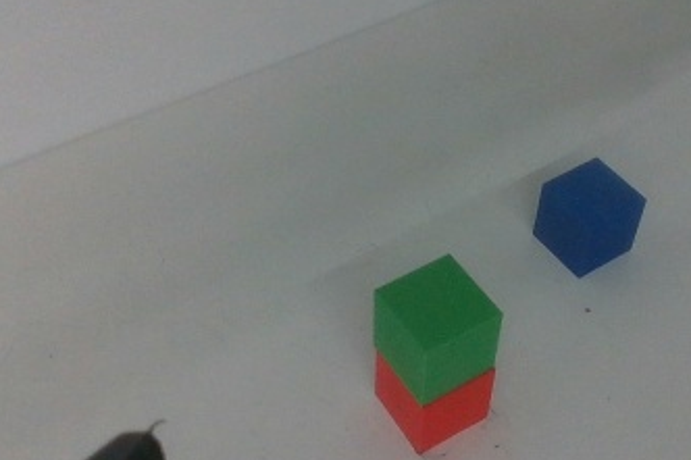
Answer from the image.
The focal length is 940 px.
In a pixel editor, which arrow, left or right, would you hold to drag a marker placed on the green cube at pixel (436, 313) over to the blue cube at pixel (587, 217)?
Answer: Right.
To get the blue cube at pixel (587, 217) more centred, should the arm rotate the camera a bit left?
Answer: No.
